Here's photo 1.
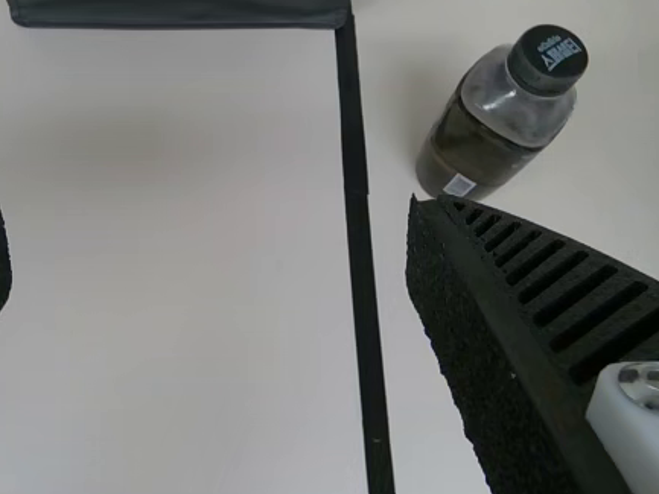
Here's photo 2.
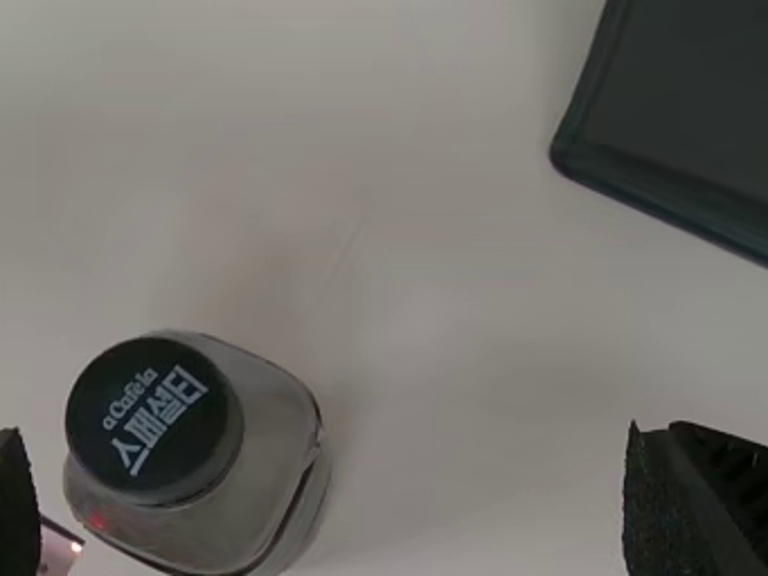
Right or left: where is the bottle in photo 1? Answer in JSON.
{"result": "right"}
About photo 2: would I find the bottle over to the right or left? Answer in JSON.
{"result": "left"}
